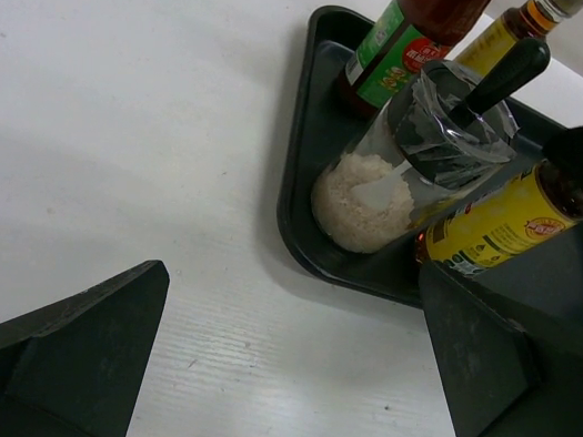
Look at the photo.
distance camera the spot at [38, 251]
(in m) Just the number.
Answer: 0.199
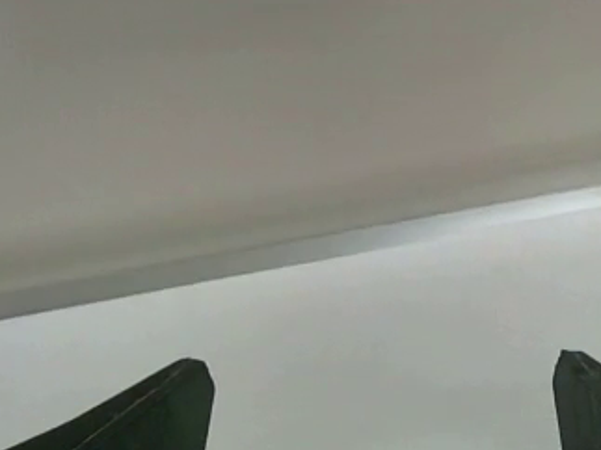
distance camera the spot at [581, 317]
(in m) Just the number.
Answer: 0.424
